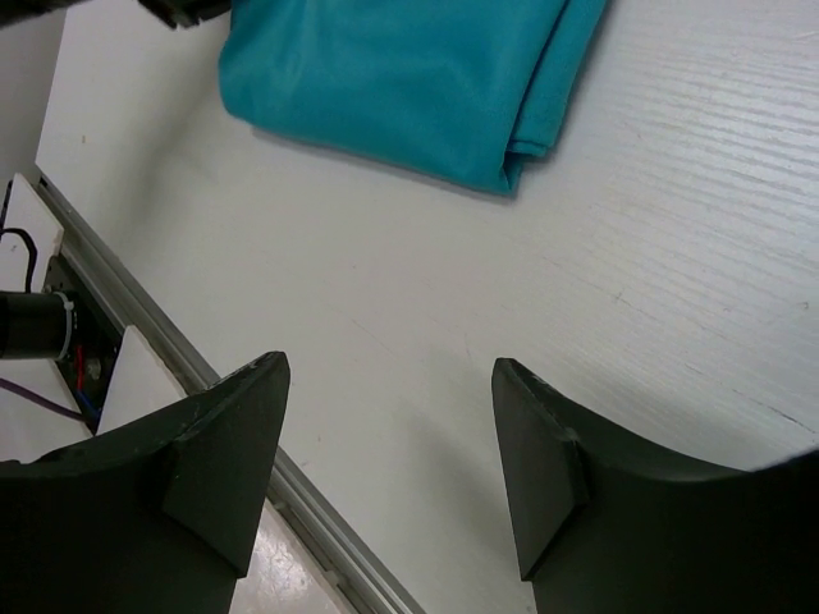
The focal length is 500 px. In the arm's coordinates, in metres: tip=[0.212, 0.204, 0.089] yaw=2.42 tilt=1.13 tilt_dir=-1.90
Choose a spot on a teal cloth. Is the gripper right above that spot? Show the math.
Teal cloth: pixel (451, 90)
Spot straight below the gripper: (507, 370)
Offset right in the picture ≈ -0.014 m
Offset up in the picture ≈ 0.118 m
Picture right, in the arm's axes = (cos(yaw), sin(yaw)) = (cos(2.42), sin(2.42)) = (-0.751, 0.661)
Picture up, in the arm's axes = (-sin(yaw), cos(yaw)) = (-0.661, -0.751)
Move = offset right × picture right + offset up × picture up = -0.014 × (-0.751, 0.661) + 0.118 × (-0.661, -0.751) = (-0.067, -0.098) m
Goal = tip + move = (0.212, 0.204) + (-0.067, -0.098) = (0.145, 0.106) m
Distance to move = √((-0.067)² + (-0.098)²) = 0.119 m
Lined up (within 0.02 m)? 0.119 ≥ 0.02, so no
